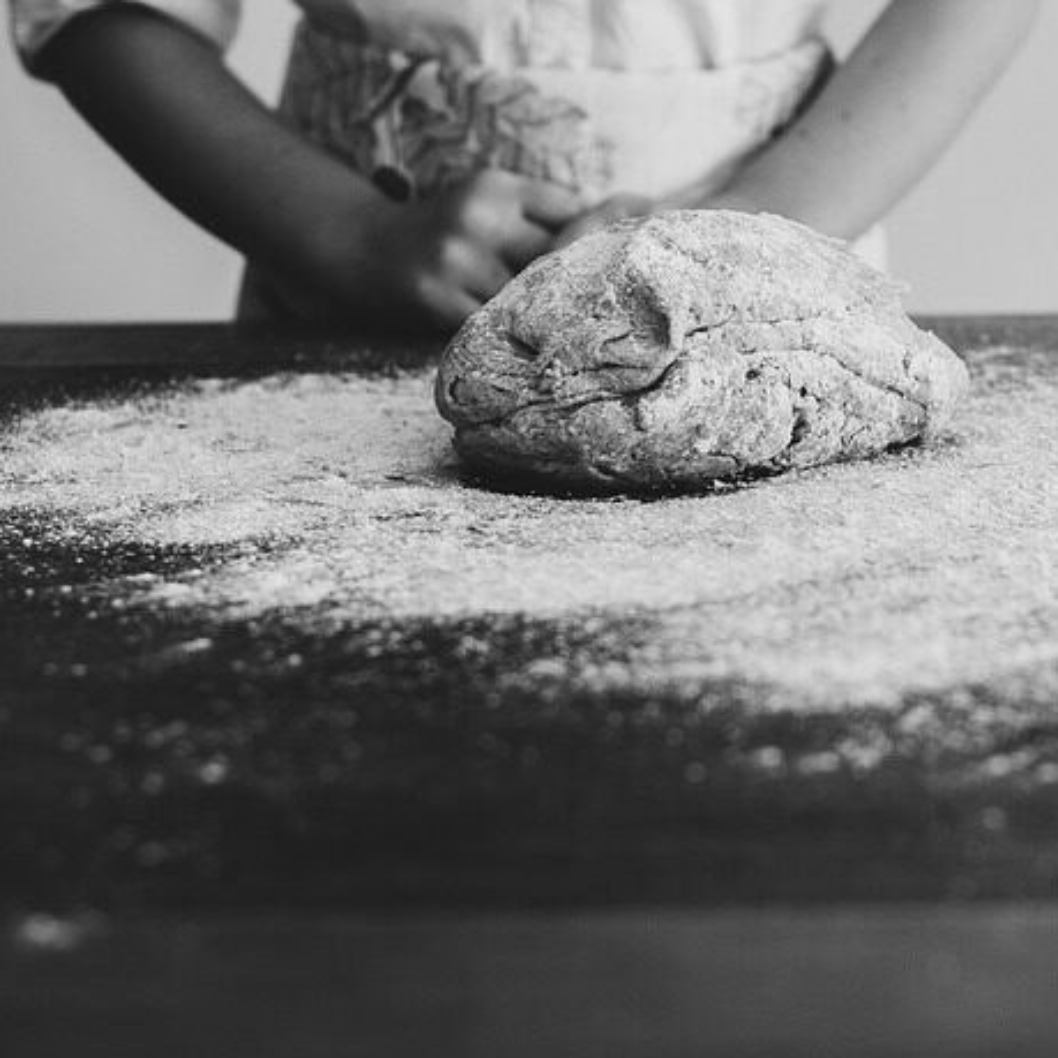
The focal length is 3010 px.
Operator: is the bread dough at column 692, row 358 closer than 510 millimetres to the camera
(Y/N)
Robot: N
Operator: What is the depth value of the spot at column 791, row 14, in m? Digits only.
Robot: 1.704
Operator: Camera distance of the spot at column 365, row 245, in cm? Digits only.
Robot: 152.0
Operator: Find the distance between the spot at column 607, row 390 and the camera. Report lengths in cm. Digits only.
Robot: 123.0
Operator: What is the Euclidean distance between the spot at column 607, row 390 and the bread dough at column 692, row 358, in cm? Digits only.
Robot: 3.8
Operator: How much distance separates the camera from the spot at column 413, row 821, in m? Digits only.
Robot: 0.946
